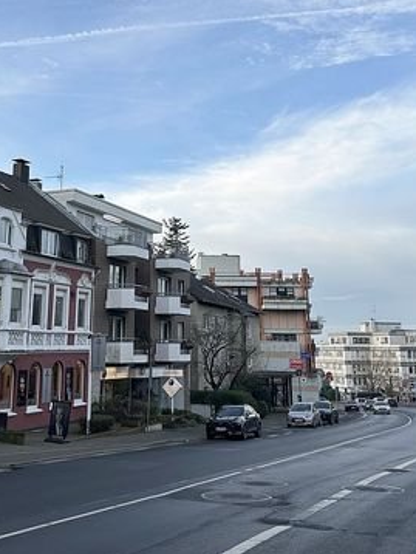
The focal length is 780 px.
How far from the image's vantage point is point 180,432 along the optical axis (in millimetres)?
38427

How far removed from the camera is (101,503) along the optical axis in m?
14.2

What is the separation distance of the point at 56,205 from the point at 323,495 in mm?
29630

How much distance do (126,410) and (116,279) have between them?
8.37 m

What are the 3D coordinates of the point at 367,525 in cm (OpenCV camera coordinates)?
(251, 390, 1300)

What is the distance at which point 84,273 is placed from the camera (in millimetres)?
38774

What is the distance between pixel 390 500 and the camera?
15.9 m

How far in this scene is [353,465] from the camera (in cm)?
2256

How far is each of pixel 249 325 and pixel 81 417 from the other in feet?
124

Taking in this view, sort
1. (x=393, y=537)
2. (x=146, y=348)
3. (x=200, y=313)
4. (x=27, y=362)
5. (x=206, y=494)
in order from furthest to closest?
(x=200, y=313)
(x=146, y=348)
(x=27, y=362)
(x=206, y=494)
(x=393, y=537)

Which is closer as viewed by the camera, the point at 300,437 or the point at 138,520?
the point at 138,520

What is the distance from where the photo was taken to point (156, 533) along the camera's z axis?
37.6 ft

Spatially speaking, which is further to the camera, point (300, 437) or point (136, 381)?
point (136, 381)

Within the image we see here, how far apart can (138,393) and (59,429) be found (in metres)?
18.5

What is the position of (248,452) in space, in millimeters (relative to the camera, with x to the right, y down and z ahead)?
(1307, 5788, 26778)

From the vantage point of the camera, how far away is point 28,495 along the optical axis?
15.0 meters

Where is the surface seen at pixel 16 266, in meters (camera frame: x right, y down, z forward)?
(-7.77, -0.40, 31.28)

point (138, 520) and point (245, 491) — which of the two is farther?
point (245, 491)

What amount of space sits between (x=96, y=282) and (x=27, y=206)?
24.2 feet

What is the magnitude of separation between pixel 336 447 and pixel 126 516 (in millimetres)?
17079

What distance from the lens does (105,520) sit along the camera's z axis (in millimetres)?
12373

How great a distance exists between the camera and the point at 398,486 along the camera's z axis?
18.1 meters

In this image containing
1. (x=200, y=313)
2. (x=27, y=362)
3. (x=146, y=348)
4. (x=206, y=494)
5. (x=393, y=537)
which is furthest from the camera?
(x=200, y=313)
